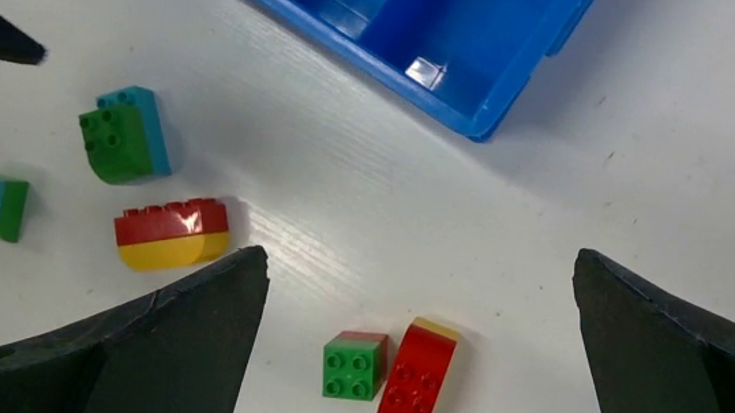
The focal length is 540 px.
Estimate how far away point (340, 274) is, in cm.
36.3
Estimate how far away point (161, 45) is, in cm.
38.2
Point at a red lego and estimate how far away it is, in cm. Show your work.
Location: (201, 216)
Edge pixels: (114, 228), (225, 213)
Size in pixels = √((225 - 114)² + (228 - 213)²) = 112 px
True size ≈ 7.1 cm
Distance = focal length · true size / size in pixels = 540 · 7.1 / 112 = 34.2 cm
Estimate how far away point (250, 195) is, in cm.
37.2
